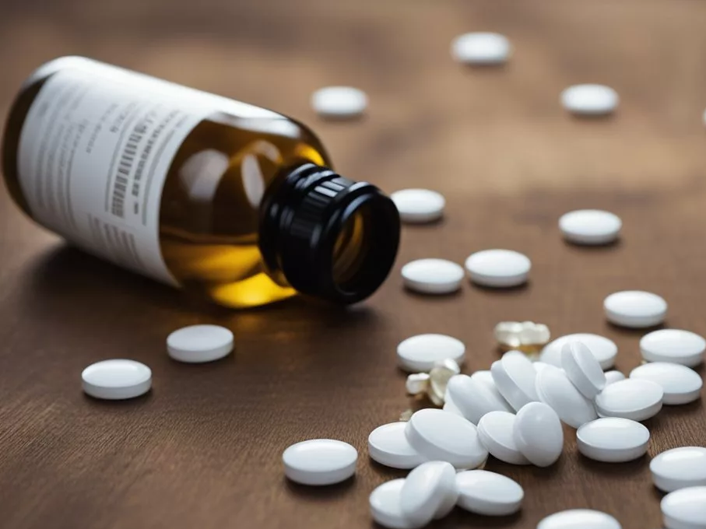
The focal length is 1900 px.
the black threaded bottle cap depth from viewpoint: 0.290 m
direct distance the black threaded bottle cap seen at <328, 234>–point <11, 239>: 0.082 m
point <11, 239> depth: 0.344 m
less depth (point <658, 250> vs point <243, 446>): point <243, 446>
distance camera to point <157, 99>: 0.306 m
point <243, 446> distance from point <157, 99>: 0.067 m
